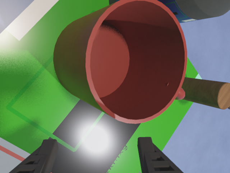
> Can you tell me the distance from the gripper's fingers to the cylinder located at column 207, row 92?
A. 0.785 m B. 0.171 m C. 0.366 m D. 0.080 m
B.
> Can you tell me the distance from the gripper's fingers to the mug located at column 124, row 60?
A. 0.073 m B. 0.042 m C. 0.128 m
C.
